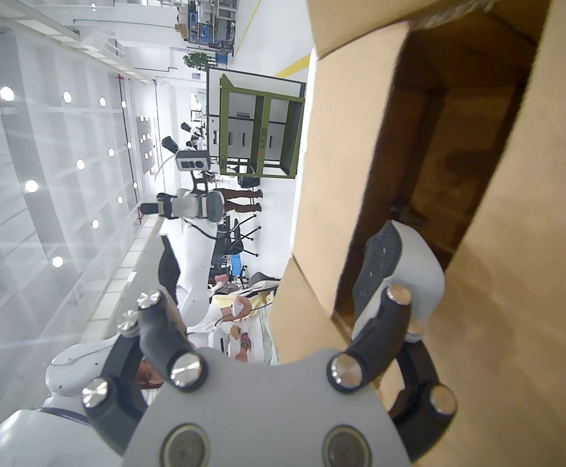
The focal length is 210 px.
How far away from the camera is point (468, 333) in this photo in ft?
0.283

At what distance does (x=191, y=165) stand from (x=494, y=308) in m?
0.467

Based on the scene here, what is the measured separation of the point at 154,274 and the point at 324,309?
0.574ft

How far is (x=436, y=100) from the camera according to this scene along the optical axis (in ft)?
0.757

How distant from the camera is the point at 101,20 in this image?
400.6 centimetres

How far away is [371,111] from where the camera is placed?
13.1 centimetres

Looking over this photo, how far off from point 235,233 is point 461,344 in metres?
3.605

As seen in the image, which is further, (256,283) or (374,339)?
(256,283)

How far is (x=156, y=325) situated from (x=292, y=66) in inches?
94.31

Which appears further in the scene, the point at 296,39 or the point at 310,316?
the point at 296,39

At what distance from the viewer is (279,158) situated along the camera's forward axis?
188.7 cm

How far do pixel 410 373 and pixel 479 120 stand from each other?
255 mm

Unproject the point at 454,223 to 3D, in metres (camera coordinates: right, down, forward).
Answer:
(0.202, -0.004, 0.228)

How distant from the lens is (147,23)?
4221mm

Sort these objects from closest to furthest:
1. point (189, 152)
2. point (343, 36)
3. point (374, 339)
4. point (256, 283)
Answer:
point (374, 339) < point (343, 36) < point (189, 152) < point (256, 283)

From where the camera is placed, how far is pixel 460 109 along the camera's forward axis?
8.26 inches

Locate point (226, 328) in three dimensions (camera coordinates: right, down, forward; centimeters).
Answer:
(-24.5, 50.3, 103.9)

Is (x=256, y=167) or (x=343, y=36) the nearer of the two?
(x=343, y=36)

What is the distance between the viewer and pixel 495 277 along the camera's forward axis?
3.02 inches

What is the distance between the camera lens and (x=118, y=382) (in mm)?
61

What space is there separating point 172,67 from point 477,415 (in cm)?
715.3

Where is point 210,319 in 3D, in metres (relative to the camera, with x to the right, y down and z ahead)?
(-0.332, 0.465, 1.058)

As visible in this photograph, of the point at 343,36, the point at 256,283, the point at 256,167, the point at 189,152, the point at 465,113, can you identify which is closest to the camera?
the point at 343,36
